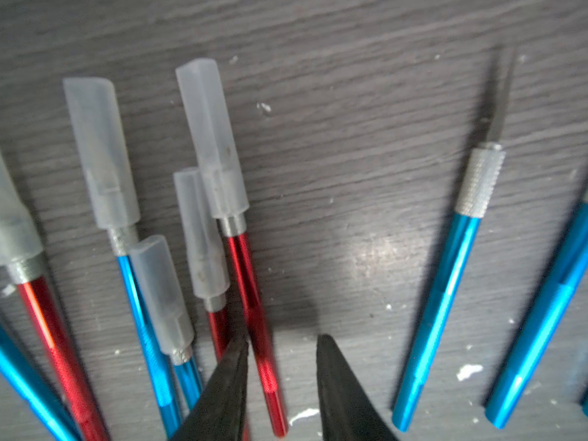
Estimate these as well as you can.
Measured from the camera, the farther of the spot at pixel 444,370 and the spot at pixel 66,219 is the spot at pixel 444,370.
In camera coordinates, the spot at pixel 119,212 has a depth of 7.1 cm.
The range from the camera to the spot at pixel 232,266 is 8.8 cm.
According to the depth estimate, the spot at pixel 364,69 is 7.2 cm from the camera.
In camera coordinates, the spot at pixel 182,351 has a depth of 9.1 cm.
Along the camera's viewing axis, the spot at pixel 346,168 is 8.1 cm out.
